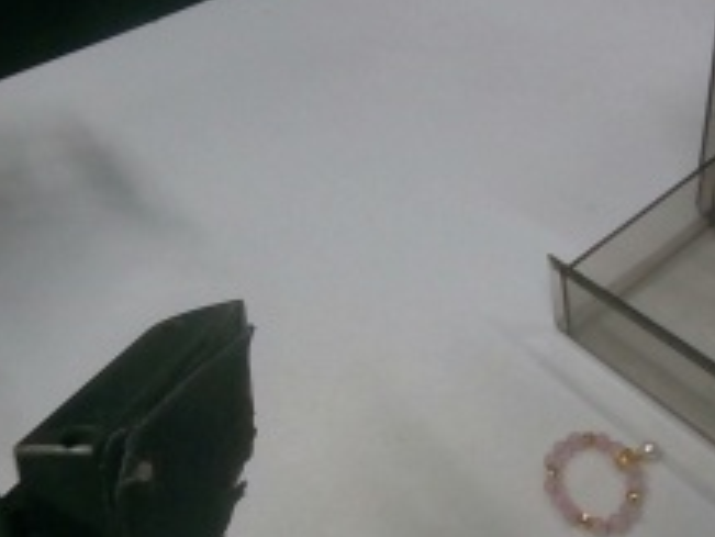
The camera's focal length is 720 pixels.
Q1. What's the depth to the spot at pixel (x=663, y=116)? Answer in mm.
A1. 282 millimetres

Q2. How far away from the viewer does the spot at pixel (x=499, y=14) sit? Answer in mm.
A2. 383 millimetres

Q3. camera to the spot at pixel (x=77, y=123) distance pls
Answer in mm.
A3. 393 millimetres

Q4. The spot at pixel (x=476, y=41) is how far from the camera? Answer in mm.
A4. 366 millimetres

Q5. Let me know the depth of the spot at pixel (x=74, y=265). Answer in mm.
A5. 298 millimetres

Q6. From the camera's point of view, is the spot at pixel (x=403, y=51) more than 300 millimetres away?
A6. yes

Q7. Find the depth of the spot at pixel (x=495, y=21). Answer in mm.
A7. 378 millimetres

